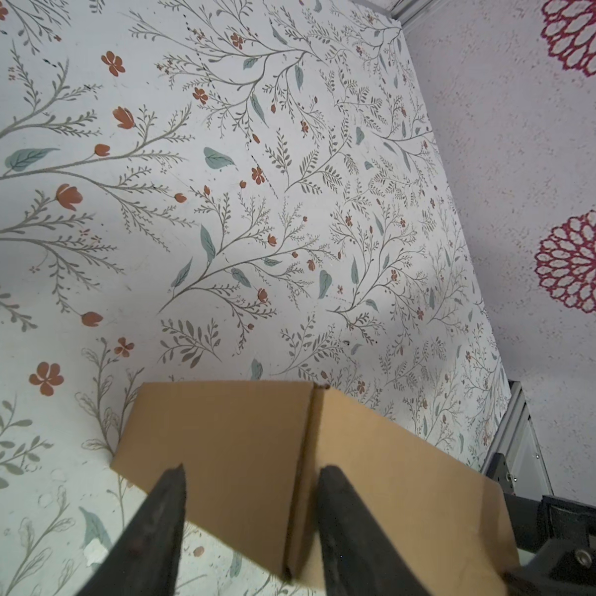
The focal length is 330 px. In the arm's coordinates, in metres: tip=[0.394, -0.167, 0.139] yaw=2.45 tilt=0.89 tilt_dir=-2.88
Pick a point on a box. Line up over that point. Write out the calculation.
Box: pixel (253, 435)
Going straight down, the gripper lands at: (255, 483)
Gap right in the picture ≈ 0.009 m
Gap up in the picture ≈ 0.010 m
Picture right, in the arm's axes = (cos(yaw), sin(yaw)) = (cos(2.45), sin(2.45)) = (-0.770, 0.638)
Picture up, in the arm's axes = (-sin(yaw), cos(yaw)) = (-0.638, -0.770)
Move = gap right * picture right + gap up * picture up = 0.009 * (-0.770, 0.638) + 0.010 * (-0.638, -0.770) = (-0.013, -0.002) m
New position = tip + move = (0.394, -0.167) + (-0.013, -0.002) = (0.381, -0.169) m
Length of the move = sqrt((-0.013)^2 + (-0.002)^2) = 0.013 m
Lined up before moving (within 0.02 m)? 0.013 < 0.02, so yes
